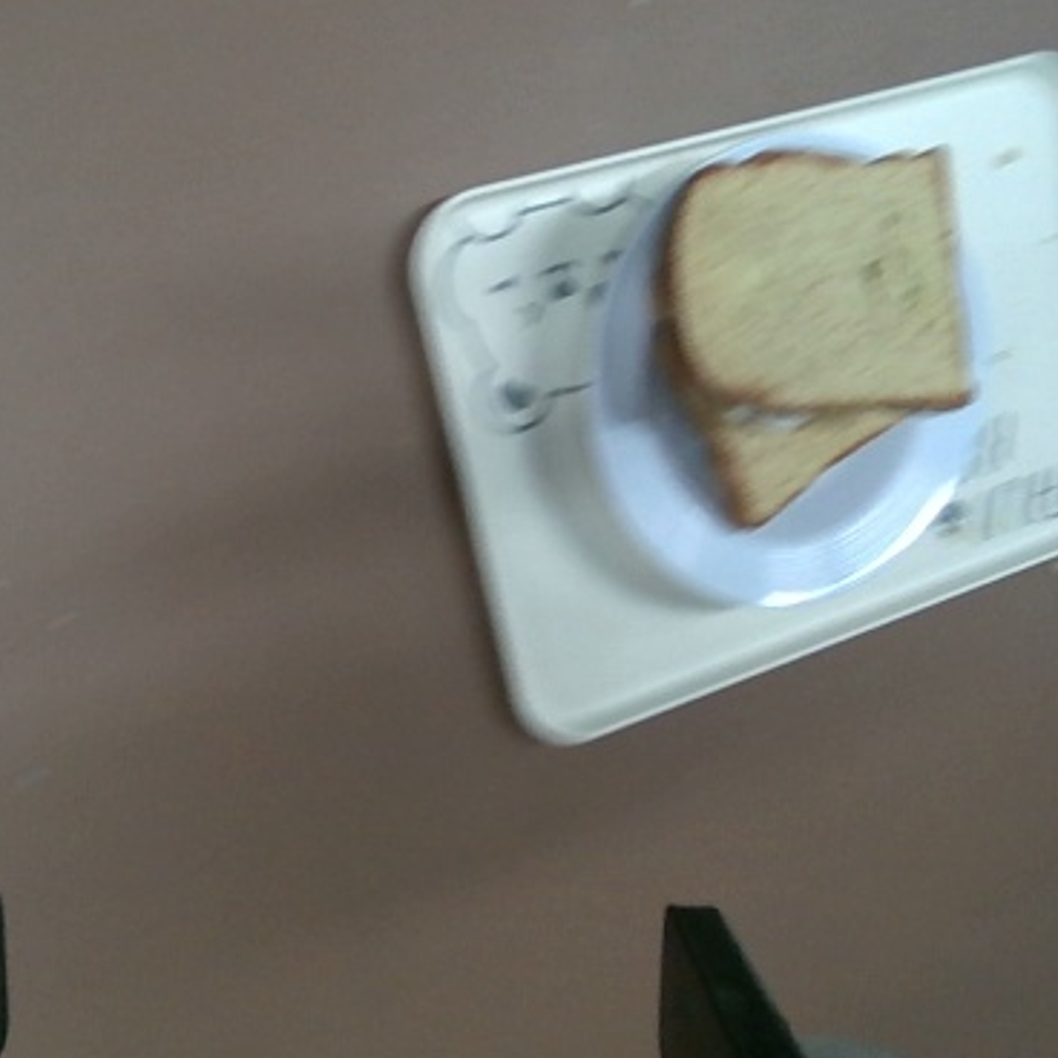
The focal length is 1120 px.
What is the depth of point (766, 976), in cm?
61.8
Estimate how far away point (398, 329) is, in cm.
50.1
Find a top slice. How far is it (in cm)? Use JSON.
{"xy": [809, 260], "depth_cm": 46.5}
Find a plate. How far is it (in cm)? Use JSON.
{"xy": [872, 504], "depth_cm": 58.9}
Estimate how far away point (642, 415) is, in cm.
54.0
